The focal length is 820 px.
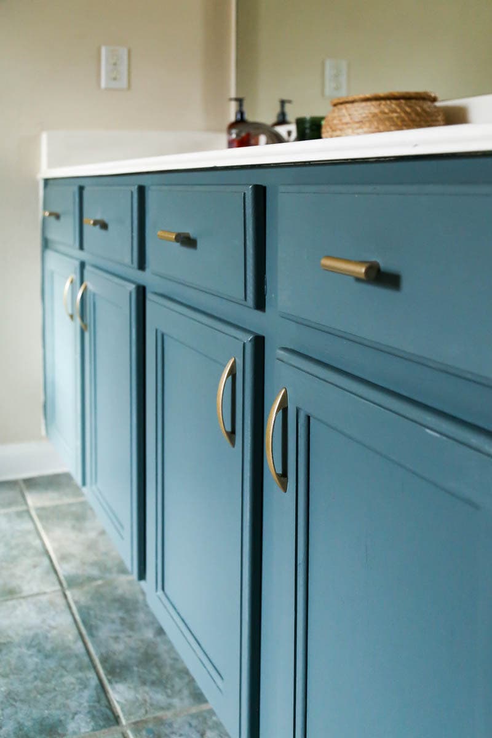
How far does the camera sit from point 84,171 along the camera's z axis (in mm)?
1950

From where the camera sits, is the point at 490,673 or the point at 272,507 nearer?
the point at 490,673

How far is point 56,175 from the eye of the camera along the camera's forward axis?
2270 millimetres

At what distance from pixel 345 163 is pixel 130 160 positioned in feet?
2.70

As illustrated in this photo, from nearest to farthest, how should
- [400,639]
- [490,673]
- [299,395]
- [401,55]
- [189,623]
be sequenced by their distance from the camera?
1. [490,673]
2. [400,639]
3. [299,395]
4. [189,623]
5. [401,55]

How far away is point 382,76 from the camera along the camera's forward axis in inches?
68.9

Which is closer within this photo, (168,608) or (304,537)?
(304,537)

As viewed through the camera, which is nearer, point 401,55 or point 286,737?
point 286,737

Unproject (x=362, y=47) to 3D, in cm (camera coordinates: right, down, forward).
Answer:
(26, -71, 181)

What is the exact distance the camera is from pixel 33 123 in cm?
244

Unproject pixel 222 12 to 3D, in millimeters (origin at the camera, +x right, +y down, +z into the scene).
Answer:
(-72, -1089, 2520)

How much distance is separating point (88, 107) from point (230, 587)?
1782 mm

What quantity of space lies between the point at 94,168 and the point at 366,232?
4.03ft

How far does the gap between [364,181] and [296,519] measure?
38cm

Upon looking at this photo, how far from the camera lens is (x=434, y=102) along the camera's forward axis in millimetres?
1521

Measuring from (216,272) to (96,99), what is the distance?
156 centimetres

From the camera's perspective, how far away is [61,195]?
2205 mm

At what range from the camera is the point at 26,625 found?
66.6 inches

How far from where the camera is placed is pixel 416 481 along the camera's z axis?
27.8 inches

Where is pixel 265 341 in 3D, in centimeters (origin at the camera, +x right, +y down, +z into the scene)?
(2, -3, 103)

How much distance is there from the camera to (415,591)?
717 mm

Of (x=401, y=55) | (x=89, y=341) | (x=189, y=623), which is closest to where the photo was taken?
(x=189, y=623)

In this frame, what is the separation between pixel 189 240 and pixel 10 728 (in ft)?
2.79
